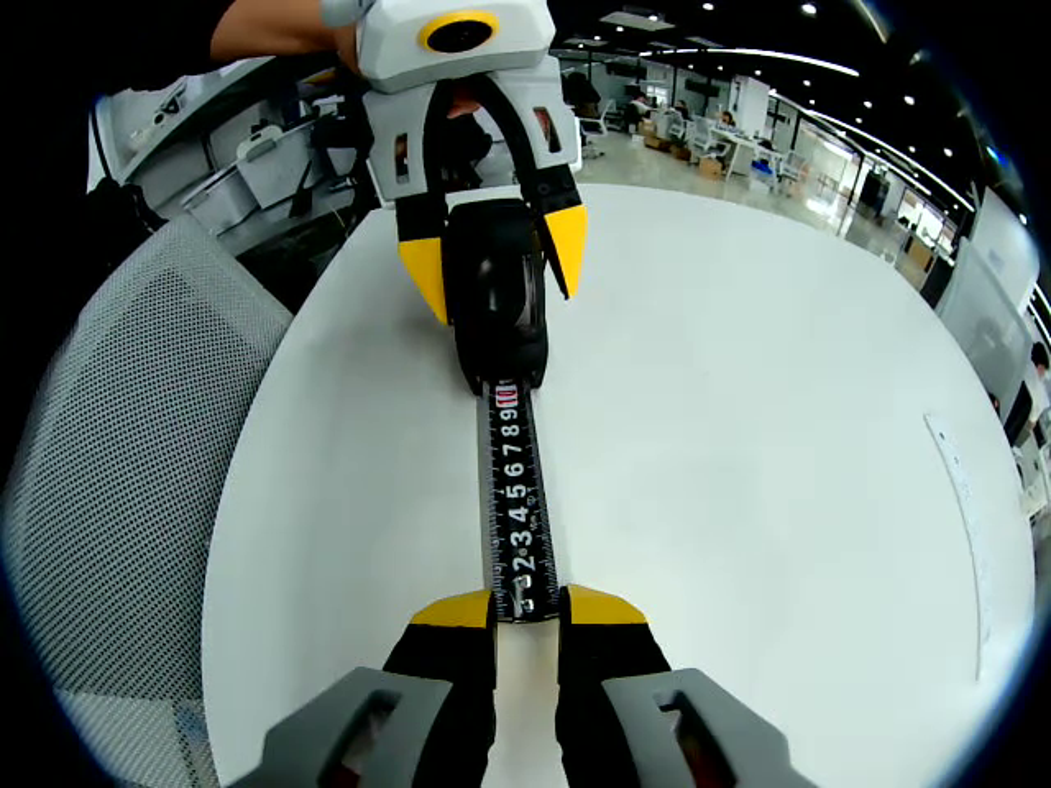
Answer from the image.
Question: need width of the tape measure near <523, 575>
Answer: 1.0 inches

